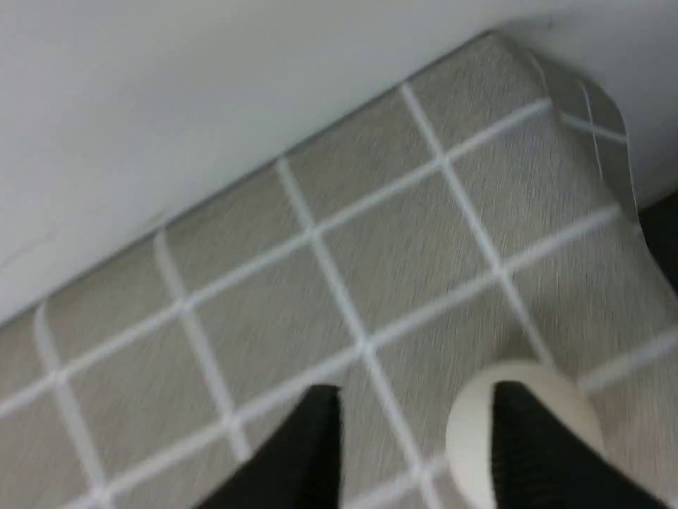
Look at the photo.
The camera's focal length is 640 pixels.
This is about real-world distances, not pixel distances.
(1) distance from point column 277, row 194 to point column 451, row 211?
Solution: roughly 2.4 inches
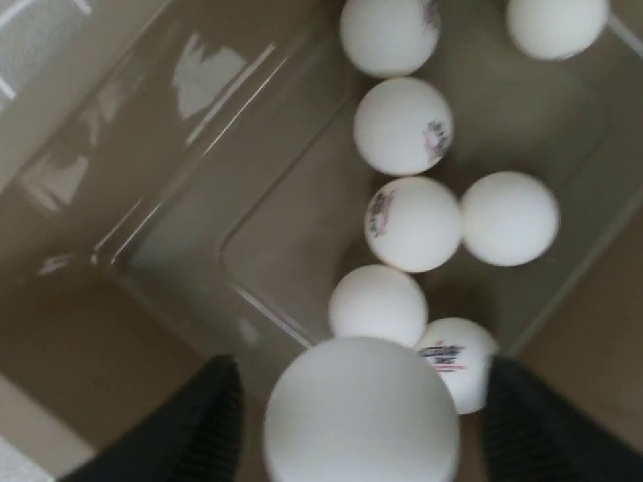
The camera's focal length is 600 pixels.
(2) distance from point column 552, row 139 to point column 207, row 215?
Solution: roughly 6.2 inches
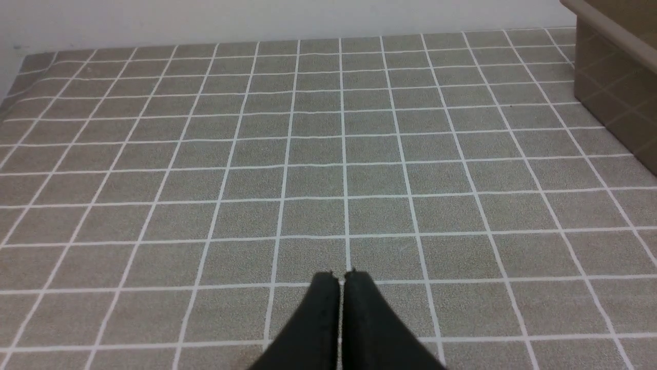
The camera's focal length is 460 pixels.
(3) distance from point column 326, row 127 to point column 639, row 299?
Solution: roughly 10.2 inches
